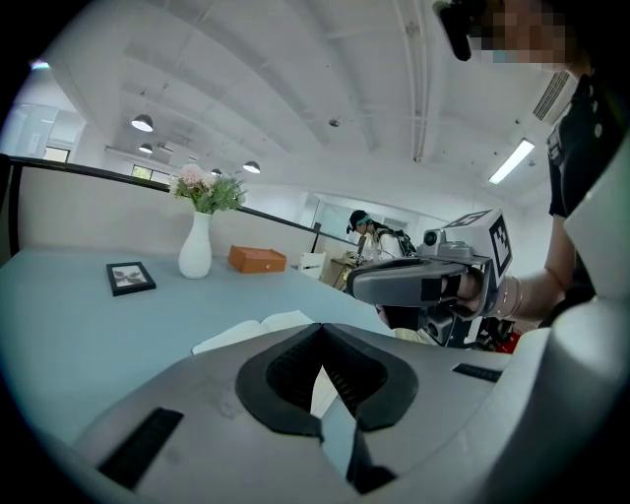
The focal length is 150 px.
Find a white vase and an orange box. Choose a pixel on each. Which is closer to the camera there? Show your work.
White vase: at (195, 256), depth ≈ 36.5 cm
Orange box: at (246, 260), depth ≈ 55.3 cm
Comparison: 36.5 < 55.3
Closer: white vase
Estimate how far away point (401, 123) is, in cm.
206.8
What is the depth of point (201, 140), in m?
3.326
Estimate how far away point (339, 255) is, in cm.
209.8
